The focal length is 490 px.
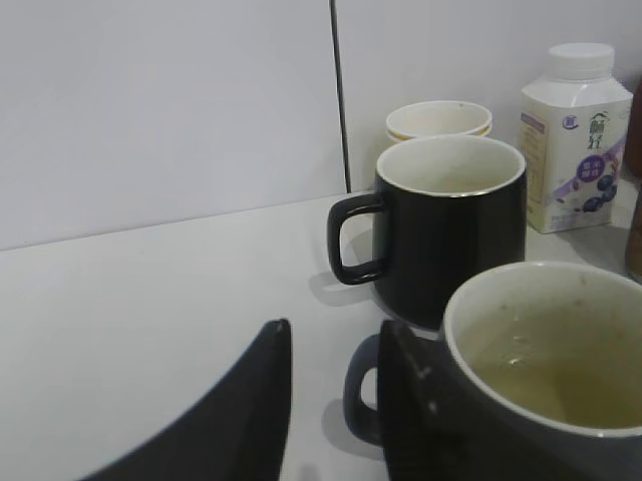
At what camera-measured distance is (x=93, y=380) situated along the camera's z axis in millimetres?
271

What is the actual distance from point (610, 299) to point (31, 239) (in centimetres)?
40.9

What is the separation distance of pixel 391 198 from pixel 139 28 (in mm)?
223

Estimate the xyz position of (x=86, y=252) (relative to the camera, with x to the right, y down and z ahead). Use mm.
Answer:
(-184, 22, 391)

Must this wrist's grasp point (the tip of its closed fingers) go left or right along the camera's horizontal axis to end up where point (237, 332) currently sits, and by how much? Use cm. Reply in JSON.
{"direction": "left", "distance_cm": 5.2}

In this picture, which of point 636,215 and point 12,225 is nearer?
point 636,215

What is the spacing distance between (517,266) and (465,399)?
12.0 centimetres

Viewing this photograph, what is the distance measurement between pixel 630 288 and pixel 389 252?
0.402 ft

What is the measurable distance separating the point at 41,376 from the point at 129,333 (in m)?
0.05

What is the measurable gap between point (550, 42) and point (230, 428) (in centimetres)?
43.2

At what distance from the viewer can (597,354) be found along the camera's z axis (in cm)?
18.4

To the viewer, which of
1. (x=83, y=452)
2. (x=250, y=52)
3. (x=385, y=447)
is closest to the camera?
(x=385, y=447)

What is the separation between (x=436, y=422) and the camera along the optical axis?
0.07 metres

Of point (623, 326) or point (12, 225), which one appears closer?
point (623, 326)

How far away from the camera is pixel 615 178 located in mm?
339

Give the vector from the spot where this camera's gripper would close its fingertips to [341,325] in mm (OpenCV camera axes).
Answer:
(9, 24, 170)

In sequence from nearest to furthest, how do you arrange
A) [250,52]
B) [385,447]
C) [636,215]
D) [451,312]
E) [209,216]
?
[385,447] → [451,312] → [636,215] → [250,52] → [209,216]

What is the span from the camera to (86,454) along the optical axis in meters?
0.23

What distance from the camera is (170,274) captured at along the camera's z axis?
0.35 m

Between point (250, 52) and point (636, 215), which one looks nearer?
point (636, 215)

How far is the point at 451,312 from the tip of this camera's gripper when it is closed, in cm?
6.9

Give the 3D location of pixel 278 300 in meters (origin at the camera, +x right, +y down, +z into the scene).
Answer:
(-0.027, 0.049, 0.316)

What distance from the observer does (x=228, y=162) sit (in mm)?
407

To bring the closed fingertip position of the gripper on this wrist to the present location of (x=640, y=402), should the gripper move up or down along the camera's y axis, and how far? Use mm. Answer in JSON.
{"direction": "down", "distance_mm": 26}

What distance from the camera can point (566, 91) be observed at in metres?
0.32

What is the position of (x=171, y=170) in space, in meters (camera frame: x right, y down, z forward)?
(-0.121, -0.043, 0.401)

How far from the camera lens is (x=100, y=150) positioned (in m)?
0.38
